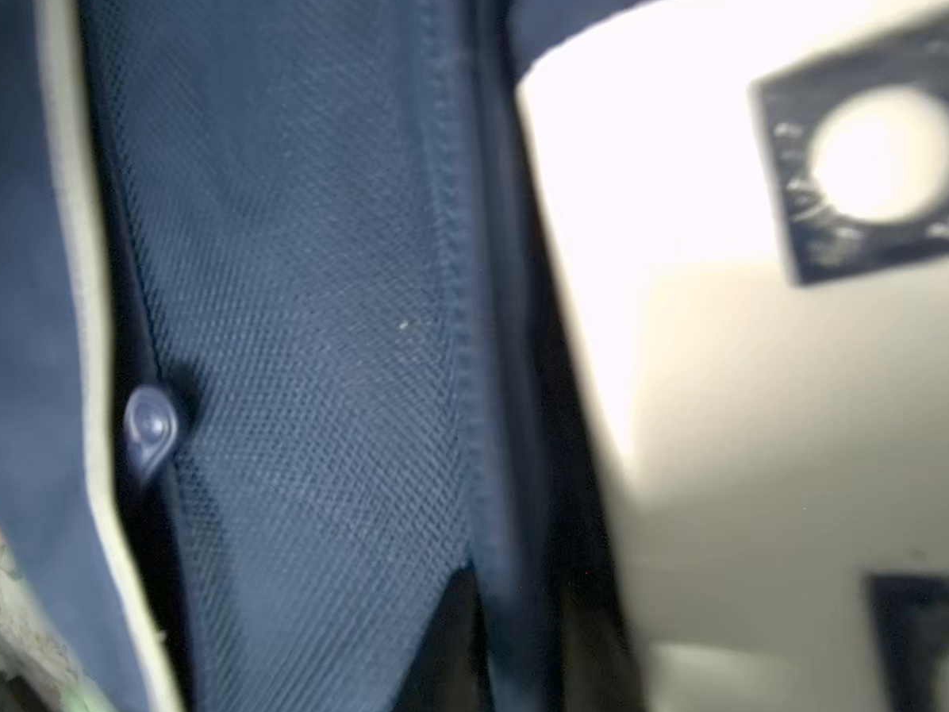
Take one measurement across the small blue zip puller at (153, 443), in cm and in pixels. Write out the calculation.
True size ≈ 1.9 cm
Endpoints: (153, 384), (153, 478)
Size in pixels = 478 - 384 = 94 px
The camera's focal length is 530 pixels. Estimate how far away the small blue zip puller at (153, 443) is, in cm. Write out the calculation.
Distance = focal length · true size / size in pixels = 530 · 1.9 / 94 = 10.7 cm
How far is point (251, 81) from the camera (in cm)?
9.8
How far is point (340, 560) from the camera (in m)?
0.099
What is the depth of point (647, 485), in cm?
8.5
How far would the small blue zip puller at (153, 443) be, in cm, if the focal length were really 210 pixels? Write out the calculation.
Distance = focal length · true size / size in pixels = 210 · 1.9 / 94 = 4.2 cm
